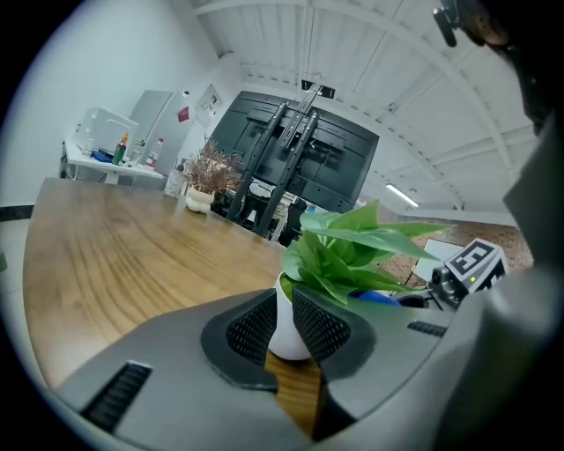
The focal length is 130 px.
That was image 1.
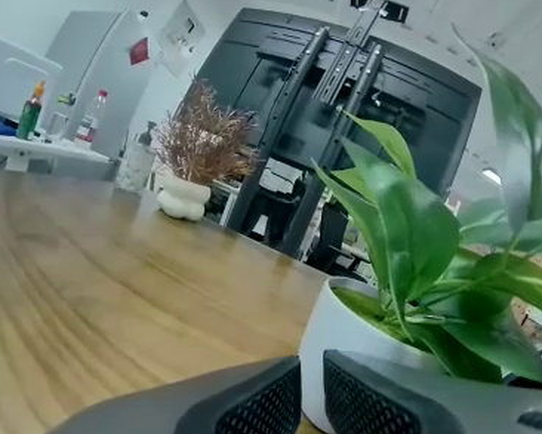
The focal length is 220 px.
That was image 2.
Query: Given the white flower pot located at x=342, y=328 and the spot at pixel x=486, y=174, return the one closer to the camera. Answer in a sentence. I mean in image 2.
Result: Of the white flower pot located at x=342, y=328 and the spot at pixel x=486, y=174, nearest the camera position is the white flower pot located at x=342, y=328.
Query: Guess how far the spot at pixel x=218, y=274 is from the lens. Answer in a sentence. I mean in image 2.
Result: The spot at pixel x=218, y=274 lies at roughly 29 centimeters from the camera.
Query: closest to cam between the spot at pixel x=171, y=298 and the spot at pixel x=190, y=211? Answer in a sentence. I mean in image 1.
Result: Comparing the spot at pixel x=171, y=298 and the spot at pixel x=190, y=211, the smaller distance from the camera belongs to the spot at pixel x=171, y=298.
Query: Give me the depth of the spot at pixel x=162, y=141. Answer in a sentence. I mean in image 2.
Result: The spot at pixel x=162, y=141 appears at a camera distance of 46 centimeters.
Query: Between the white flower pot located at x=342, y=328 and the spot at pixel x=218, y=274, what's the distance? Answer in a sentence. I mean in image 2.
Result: The actual distance between the white flower pot located at x=342, y=328 and the spot at pixel x=218, y=274 is close to 21 centimeters.
